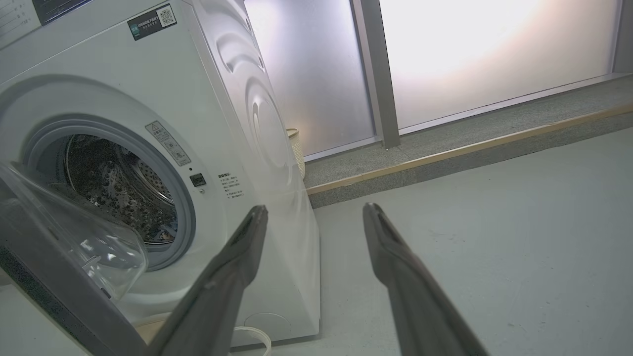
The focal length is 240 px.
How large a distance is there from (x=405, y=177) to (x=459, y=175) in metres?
0.233

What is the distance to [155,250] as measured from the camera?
54.7 centimetres

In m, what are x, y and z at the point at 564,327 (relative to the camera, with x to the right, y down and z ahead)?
(0.508, 0.305, 0.460)

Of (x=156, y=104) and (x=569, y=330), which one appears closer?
(x=156, y=104)

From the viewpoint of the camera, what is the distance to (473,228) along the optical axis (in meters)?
0.785

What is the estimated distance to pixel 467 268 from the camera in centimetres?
65.8

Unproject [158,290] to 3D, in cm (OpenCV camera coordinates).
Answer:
(-35.5, 26.0, 54.5)

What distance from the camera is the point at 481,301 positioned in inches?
22.19

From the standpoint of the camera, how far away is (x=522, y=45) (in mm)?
1165

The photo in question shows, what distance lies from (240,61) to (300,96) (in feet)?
2.710

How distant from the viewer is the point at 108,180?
0.565 meters

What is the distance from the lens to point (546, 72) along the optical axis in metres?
1.227

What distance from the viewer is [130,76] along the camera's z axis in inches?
13.46

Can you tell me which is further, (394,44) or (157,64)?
(394,44)

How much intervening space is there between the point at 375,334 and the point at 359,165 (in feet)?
2.497

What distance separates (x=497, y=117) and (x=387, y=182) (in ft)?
2.344

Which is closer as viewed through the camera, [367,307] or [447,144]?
[367,307]

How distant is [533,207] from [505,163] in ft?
1.118

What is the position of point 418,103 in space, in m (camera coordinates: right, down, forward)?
(0.548, -0.389, 1.277)

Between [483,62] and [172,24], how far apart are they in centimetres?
141.4

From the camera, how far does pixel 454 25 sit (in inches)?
43.99

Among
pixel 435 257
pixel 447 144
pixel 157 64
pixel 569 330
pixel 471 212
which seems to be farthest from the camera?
pixel 447 144

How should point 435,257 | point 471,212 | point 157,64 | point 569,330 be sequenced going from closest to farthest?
point 157,64
point 569,330
point 435,257
point 471,212
